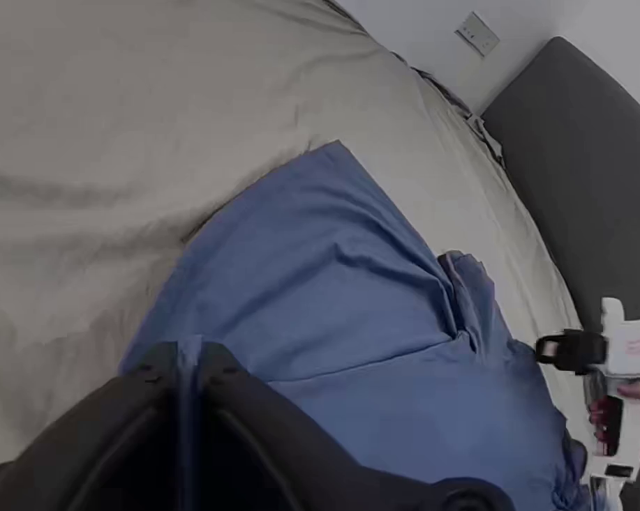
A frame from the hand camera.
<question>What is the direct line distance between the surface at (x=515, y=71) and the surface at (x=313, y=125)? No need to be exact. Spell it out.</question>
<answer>Fifty-two inches.</answer>
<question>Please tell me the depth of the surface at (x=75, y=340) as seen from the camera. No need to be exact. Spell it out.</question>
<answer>Seven inches.</answer>
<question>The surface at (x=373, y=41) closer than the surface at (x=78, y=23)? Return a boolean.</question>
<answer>False</answer>
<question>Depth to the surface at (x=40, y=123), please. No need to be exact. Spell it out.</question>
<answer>Eight inches.</answer>
